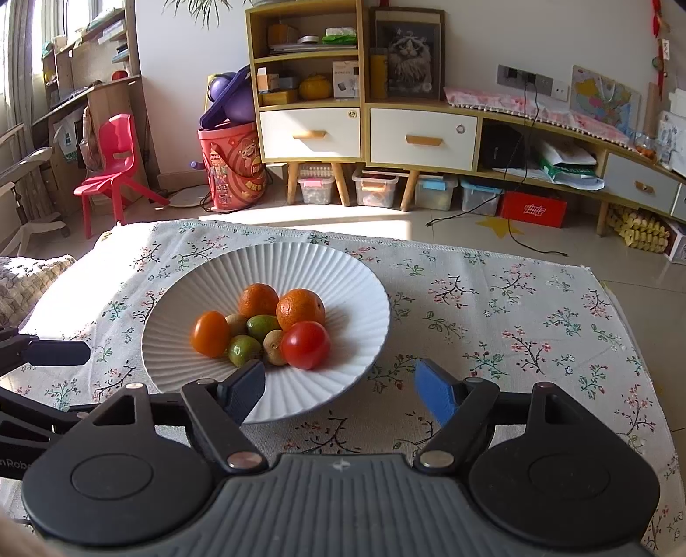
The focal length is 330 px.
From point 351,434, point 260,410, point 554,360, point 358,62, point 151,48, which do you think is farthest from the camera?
point 151,48

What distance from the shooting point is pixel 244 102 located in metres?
1.07

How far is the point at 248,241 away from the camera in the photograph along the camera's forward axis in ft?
1.39

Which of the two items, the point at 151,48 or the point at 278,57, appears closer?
the point at 278,57

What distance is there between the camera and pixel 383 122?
3.289ft

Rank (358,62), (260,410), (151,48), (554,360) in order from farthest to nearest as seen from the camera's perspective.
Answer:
1. (151,48)
2. (358,62)
3. (554,360)
4. (260,410)

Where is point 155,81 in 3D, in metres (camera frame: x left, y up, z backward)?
(0.955, 1.028, -1.242)

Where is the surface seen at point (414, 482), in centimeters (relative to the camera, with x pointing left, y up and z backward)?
(-1.3, -3.6, -4.9)

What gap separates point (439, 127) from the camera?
0.97 metres

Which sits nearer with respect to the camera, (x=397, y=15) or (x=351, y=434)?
(x=351, y=434)

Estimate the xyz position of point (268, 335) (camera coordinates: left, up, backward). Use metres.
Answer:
(0.059, -0.045, -0.252)

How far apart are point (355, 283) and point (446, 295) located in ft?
0.36

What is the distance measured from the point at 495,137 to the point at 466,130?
125 millimetres

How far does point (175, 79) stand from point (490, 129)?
144.5 cm

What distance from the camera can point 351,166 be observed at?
1204mm

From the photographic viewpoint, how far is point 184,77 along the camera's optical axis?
122.6 centimetres

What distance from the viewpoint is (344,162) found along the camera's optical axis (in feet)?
3.72

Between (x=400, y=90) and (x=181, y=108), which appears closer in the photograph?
(x=400, y=90)

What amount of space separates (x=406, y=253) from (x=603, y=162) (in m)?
1.10

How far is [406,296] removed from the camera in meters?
0.34

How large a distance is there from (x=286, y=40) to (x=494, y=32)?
2.677ft

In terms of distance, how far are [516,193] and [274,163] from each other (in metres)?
1.07

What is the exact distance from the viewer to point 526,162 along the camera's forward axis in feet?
3.36
